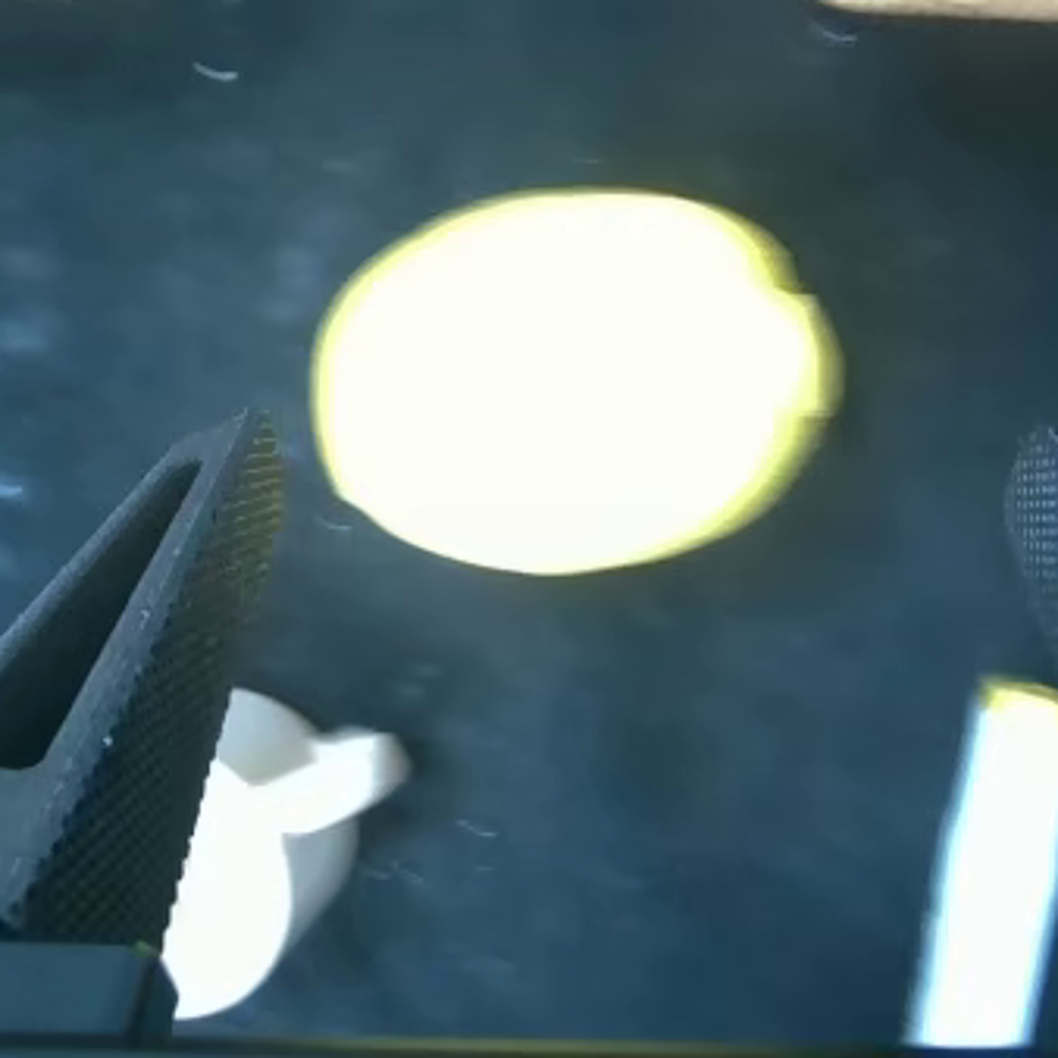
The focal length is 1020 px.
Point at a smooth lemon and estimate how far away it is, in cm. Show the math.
Location: (574, 380)
Edges: (575, 189), (575, 574)
Size in pixels = 574 - 189 = 385 px
Real size ~ 5.8 cm
Depth = focal length * real size / size in pixels = 1020 * 5.8 / 385 = 15.4 cm
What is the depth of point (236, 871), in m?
0.18
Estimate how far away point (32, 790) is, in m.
0.07
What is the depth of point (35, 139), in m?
0.21
